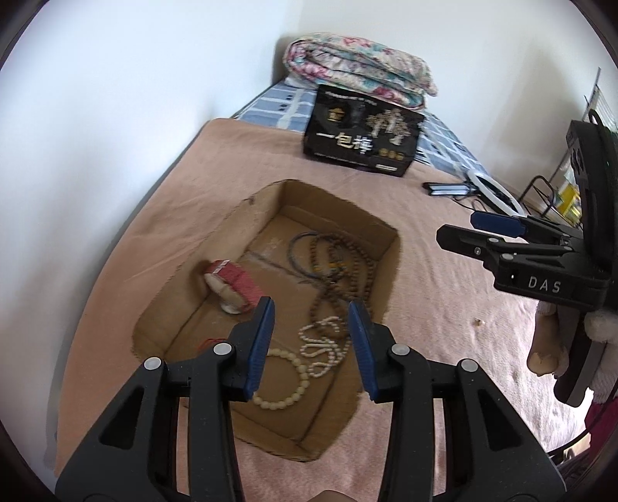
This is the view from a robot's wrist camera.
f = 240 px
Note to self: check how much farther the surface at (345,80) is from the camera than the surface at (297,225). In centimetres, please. The gap is 56.0 cm.
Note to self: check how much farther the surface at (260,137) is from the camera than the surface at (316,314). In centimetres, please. The gap is 23.0 cm.
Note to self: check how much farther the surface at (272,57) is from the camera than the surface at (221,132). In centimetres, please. The gap is 33.2 cm.
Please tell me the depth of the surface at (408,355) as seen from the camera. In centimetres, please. It's roughly 7.0 cm from the lens.
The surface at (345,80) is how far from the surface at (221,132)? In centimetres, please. 73.7 cm
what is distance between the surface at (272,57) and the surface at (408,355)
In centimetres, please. About 112.0 cm, straight-line.
